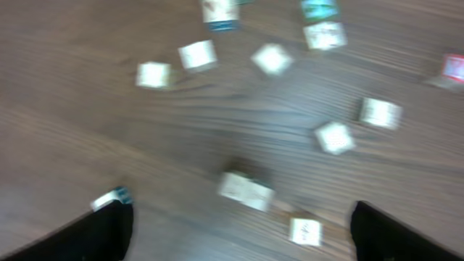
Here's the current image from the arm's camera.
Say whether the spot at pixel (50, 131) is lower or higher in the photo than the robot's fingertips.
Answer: higher
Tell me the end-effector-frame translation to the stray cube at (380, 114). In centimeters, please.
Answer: right: 18.2 centimeters, down: 3.6 centimeters and forward: 19.6 centimeters
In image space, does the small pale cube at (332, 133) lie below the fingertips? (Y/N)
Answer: N
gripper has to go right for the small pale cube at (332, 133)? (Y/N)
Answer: Y
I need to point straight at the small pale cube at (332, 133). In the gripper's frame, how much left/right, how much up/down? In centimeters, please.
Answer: right: 12.4 centimeters and down: 5.9 centimeters
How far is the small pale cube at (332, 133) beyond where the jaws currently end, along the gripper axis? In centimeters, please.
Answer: 19.0 centimeters
